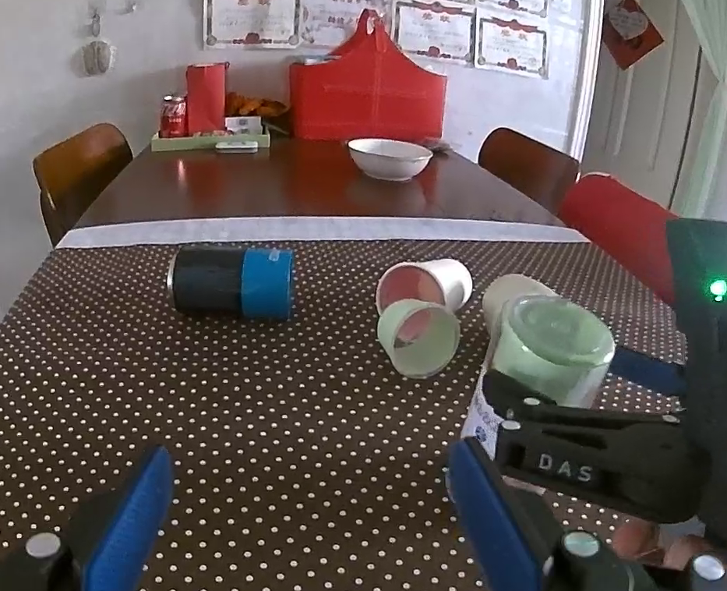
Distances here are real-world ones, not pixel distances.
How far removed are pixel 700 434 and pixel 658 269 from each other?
76.3cm

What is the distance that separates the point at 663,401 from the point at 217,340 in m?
0.45

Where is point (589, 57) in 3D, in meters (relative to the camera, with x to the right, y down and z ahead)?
(0.864, -0.889, 1.491)

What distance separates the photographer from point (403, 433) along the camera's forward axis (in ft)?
1.16

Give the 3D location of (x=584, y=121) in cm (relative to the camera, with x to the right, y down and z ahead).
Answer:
(86.0, -67.2, 162.4)

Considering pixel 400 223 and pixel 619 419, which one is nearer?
pixel 619 419

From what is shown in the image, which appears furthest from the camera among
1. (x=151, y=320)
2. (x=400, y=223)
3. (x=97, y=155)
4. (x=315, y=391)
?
(x=97, y=155)

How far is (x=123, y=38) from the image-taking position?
3.784ft

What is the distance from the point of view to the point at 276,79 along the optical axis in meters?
1.34

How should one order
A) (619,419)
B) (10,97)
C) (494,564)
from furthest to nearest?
1. (10,97)
2. (619,419)
3. (494,564)

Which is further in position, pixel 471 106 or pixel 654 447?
pixel 471 106

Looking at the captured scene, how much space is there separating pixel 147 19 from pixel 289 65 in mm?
460

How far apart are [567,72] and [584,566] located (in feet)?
6.02

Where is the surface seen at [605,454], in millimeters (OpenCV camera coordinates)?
(91, 56, 154)

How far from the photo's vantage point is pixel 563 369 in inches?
8.87

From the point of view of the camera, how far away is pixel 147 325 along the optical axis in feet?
1.43

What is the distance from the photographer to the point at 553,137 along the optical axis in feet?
5.36

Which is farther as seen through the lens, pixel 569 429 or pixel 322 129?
pixel 322 129

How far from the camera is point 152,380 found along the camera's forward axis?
0.37 m

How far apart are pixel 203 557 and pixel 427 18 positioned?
1.54 m

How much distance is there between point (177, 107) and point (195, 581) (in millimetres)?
1206

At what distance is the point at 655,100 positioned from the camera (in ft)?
6.66

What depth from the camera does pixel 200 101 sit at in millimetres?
1176
